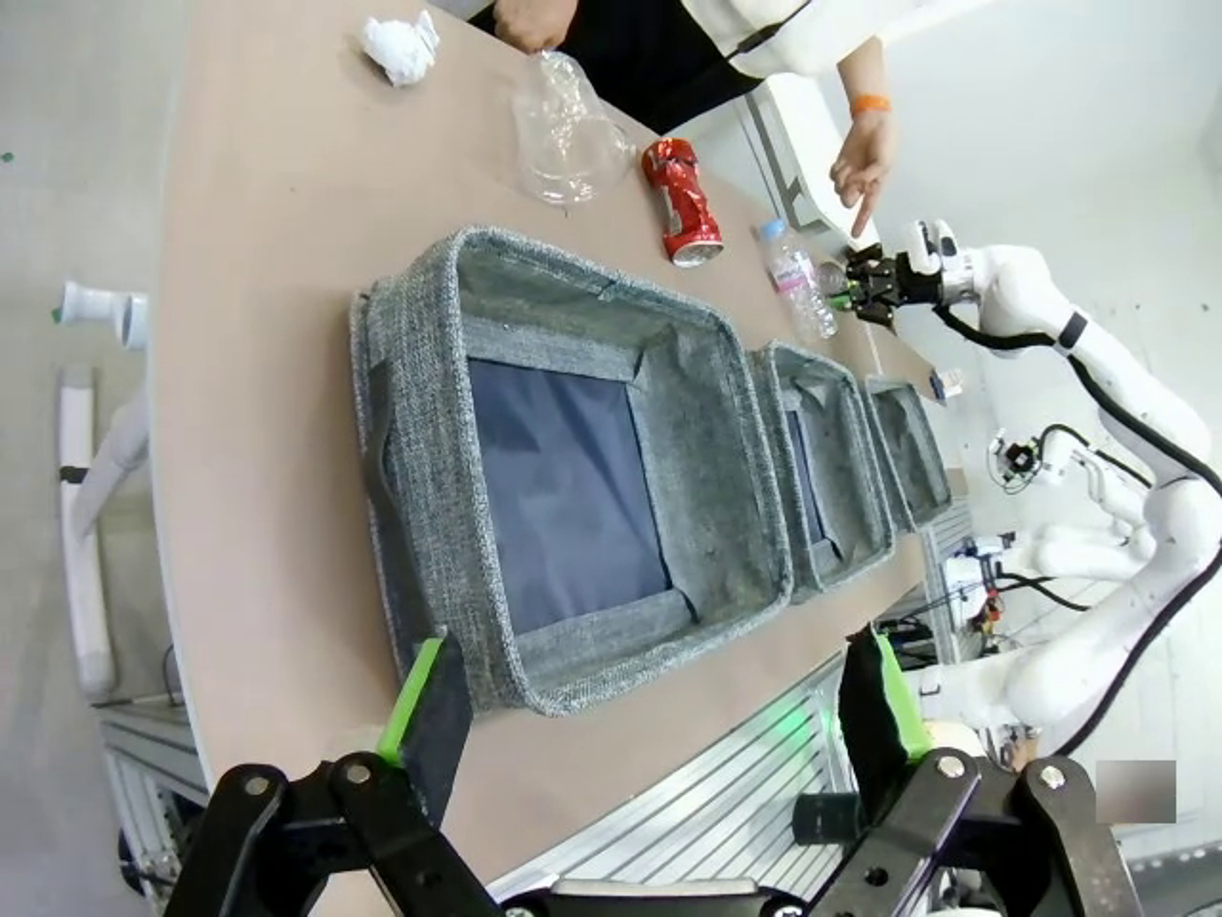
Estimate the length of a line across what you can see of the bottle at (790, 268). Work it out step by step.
Physical size ~ 16.8 cm
Endpoints: (772, 220), (818, 338)
Size in the image = sqrt((818 - 772)**2 + (338 - 220)**2) = 127 px
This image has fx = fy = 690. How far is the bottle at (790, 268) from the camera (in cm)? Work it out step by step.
Distance = focal length * physical size / size in the image = 690 * 16.8 / 127 = 91.3 cm
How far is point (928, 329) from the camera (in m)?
3.729
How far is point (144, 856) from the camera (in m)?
0.641
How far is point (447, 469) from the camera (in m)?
0.278
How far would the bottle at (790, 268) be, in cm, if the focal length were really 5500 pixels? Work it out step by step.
Distance = focal length * physical size / size in the image = 5500 * 16.8 / 127 = 727.6 cm
